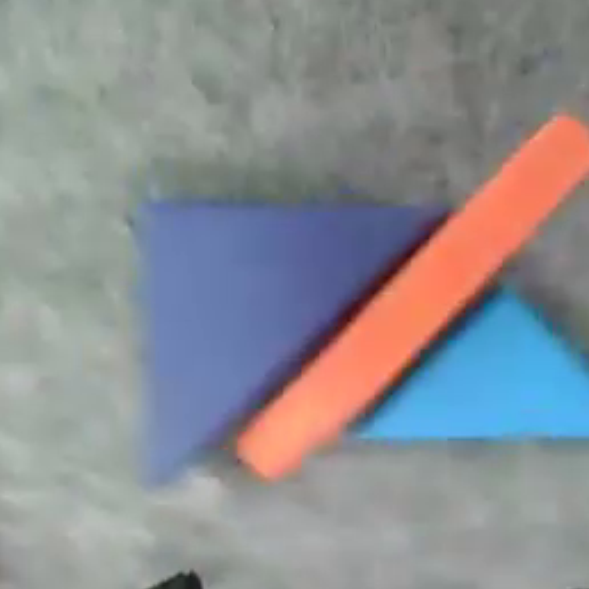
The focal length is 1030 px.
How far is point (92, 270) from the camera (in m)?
0.18
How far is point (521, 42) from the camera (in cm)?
15.9
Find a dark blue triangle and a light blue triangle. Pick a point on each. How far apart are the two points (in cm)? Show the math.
Dark blue triangle: at (218, 313), depth ≈ 17.1 cm
Light blue triangle: at (503, 380), depth ≈ 16.8 cm
Gap across the image ≈ 4.8 cm
Depth gap = 17.1 - 16.8 = 0.3 cm
Total distance = √(gap across the image² + depth gap²) = √(4.8² + 0.3²) = 4.8 cm
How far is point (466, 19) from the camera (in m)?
0.16
